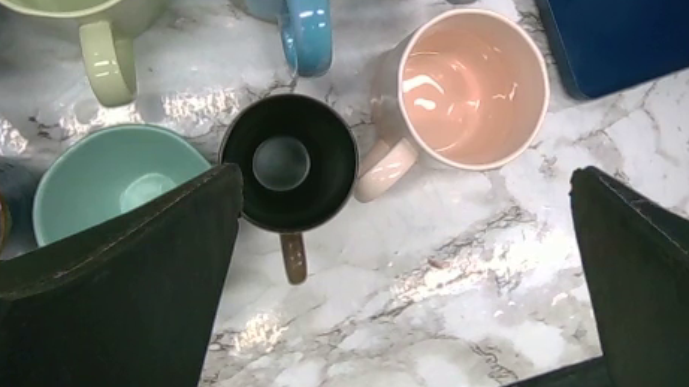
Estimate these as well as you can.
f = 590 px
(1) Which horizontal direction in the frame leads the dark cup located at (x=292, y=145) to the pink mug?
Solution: Right.
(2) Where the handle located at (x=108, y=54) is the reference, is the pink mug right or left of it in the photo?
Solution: Right.
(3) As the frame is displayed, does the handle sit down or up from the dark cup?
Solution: Up.
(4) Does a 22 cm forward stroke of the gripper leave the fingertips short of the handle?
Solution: No.
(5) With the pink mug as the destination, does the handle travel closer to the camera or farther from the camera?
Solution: Farther.
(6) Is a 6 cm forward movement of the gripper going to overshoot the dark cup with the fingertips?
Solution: No.
